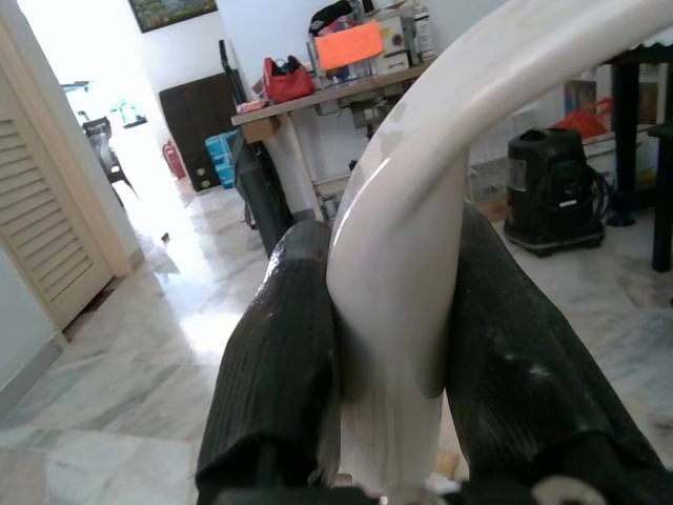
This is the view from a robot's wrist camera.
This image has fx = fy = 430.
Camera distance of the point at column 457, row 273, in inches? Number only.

2.7

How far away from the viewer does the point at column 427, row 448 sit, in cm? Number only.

9.3

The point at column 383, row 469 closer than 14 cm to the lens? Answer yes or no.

Yes.

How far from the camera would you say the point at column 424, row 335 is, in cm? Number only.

6.7

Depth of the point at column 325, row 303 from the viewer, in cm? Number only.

6.7

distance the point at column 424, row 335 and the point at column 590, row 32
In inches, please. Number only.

2.2

